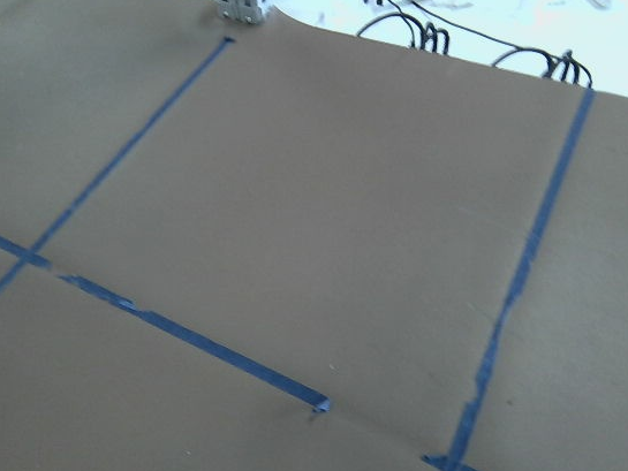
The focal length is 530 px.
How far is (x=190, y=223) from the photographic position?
1.597 feet

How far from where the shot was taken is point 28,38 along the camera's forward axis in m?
0.699

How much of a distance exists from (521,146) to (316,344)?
0.901 ft

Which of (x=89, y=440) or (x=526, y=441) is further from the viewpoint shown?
(x=89, y=440)

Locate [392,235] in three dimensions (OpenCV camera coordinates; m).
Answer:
(0.067, 0.000, 0.458)

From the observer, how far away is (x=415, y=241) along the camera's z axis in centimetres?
45.3

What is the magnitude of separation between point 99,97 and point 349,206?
33.3 cm

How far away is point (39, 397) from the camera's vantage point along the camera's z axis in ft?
1.308

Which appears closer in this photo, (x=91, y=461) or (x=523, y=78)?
(x=91, y=461)

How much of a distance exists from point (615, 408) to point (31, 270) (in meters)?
0.476

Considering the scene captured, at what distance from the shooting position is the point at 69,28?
27.63 inches

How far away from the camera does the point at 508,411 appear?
36.2cm

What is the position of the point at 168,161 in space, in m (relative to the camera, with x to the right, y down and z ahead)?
(-0.146, -0.074, 0.537)

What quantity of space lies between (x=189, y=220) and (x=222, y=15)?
0.314 m

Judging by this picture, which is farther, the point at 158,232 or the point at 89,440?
the point at 158,232

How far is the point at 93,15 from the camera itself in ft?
2.343

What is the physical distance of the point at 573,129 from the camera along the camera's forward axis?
1.679 feet

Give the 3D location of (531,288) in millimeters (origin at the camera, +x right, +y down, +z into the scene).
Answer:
(170, 41, 416)

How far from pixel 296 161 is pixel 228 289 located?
0.497 ft

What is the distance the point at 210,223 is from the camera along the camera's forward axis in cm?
48.5

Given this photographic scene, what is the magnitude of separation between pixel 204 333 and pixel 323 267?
0.360ft

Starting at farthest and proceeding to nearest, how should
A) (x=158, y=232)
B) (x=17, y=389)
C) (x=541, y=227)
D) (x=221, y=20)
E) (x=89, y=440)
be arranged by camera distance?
(x=221, y=20)
(x=158, y=232)
(x=541, y=227)
(x=17, y=389)
(x=89, y=440)

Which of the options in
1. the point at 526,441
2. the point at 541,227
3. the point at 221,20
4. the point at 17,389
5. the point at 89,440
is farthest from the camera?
the point at 221,20
